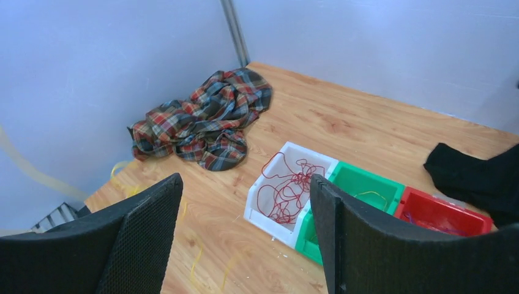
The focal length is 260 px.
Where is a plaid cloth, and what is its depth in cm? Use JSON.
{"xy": [191, 128], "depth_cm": 68.8}
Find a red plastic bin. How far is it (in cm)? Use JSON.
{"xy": [424, 211], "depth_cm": 44.9}
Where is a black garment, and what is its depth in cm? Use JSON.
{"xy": [476, 180], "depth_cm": 44.4}
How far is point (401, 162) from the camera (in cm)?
56.8
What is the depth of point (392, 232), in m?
0.07
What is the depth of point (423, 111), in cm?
64.4
